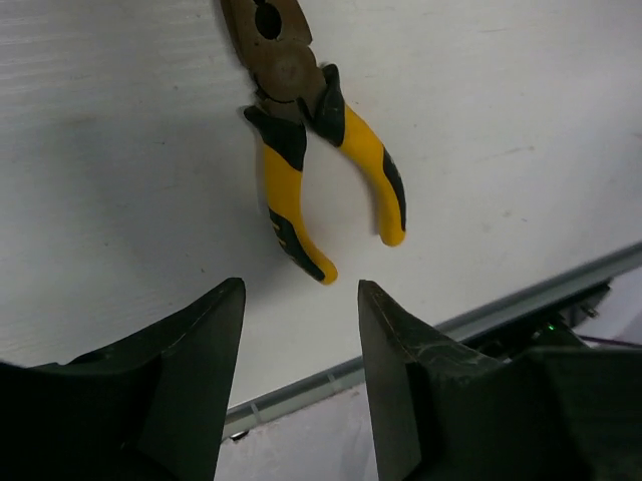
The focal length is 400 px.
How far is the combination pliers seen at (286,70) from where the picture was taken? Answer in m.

0.118 m

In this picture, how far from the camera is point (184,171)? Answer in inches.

5.4 in

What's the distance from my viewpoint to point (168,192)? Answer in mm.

141 mm

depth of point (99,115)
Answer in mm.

115 mm

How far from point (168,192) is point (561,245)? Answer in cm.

31.0 cm

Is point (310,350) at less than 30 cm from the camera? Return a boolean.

True

